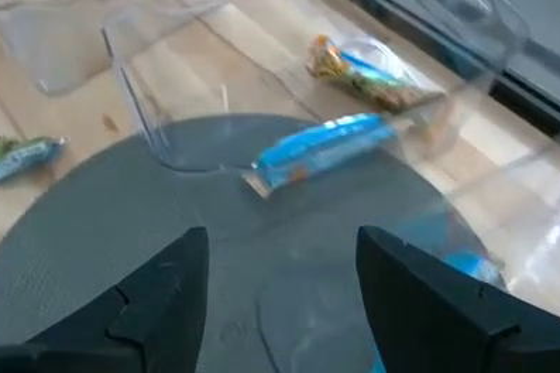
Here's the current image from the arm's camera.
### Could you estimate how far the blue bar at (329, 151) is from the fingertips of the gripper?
23.5 cm

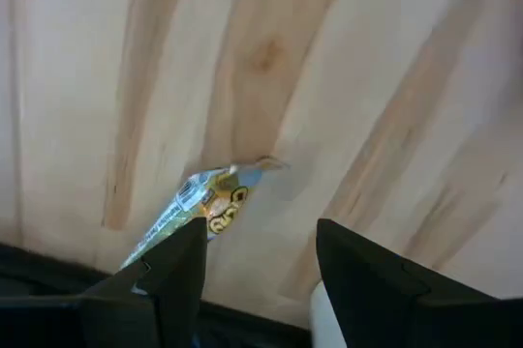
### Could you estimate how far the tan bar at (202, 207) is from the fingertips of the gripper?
6.6 cm

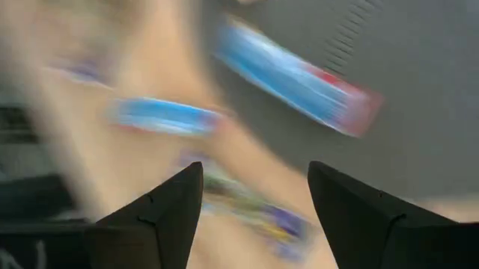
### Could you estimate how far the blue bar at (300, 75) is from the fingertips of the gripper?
11.5 cm

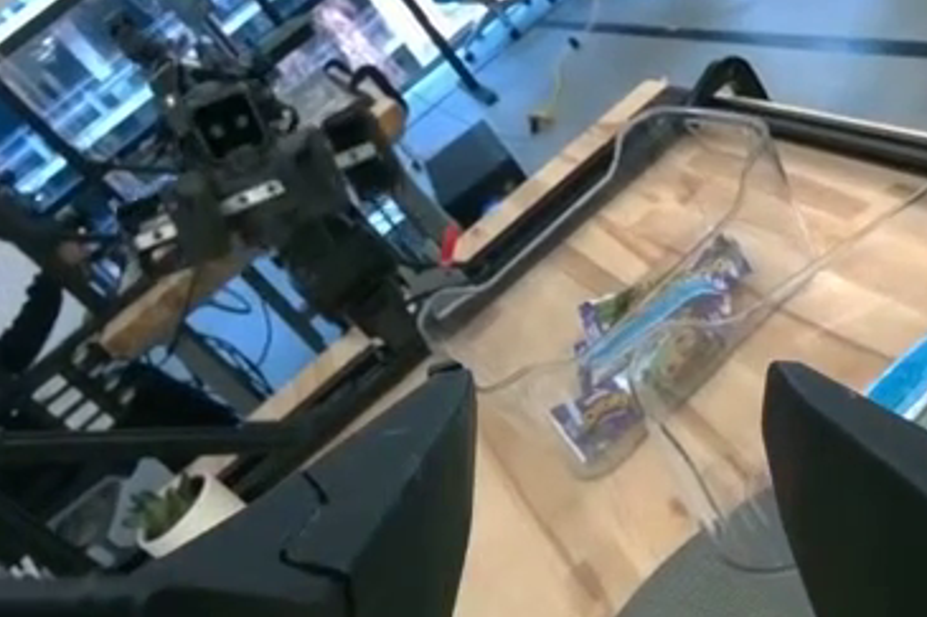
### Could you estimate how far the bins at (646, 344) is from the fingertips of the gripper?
45.0 cm

